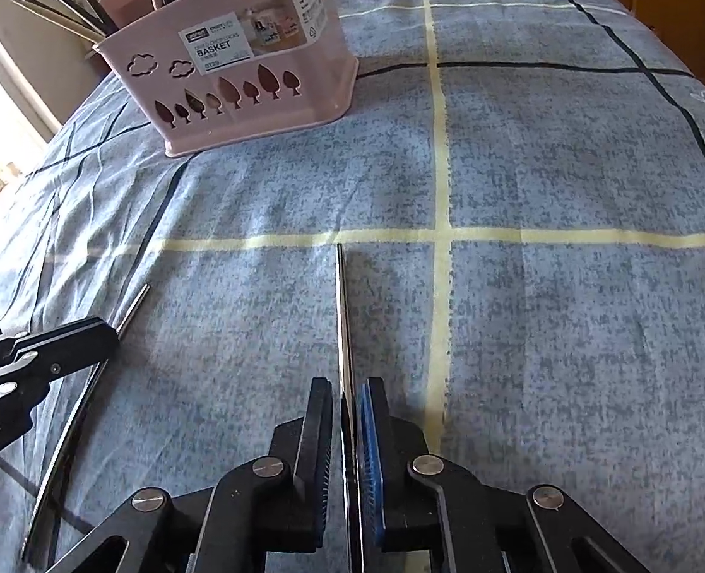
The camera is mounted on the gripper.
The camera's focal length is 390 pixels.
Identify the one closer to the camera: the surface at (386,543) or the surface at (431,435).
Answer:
surface at (386,543)
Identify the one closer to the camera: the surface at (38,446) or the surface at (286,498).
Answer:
surface at (286,498)
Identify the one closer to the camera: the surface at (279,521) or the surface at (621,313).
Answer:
surface at (279,521)
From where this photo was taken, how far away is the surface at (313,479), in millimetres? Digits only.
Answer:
77
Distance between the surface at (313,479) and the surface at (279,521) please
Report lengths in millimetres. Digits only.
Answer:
13
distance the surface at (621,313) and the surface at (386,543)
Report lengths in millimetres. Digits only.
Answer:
116
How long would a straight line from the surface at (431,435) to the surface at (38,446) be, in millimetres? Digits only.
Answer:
210
